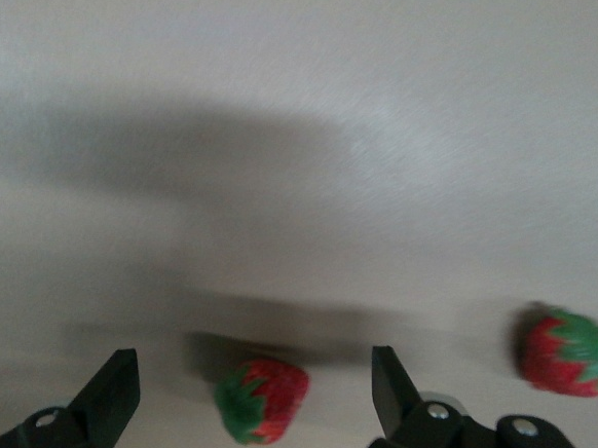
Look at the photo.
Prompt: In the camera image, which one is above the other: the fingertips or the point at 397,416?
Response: The fingertips.

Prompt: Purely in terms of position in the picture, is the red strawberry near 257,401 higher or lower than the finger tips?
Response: Lower.

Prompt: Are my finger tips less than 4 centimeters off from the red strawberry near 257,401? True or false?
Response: True.

